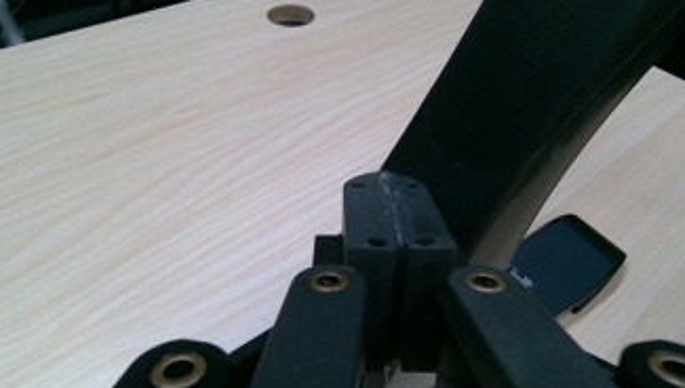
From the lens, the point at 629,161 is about 14.0 inches away.
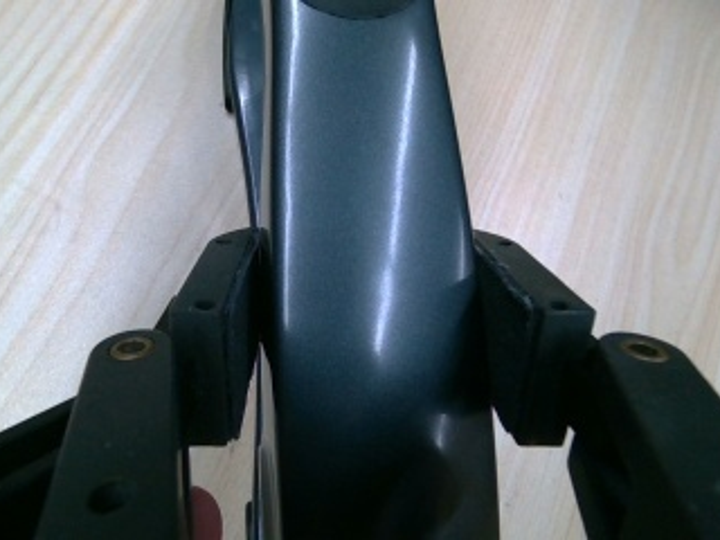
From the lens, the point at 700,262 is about 7.6 inches away.
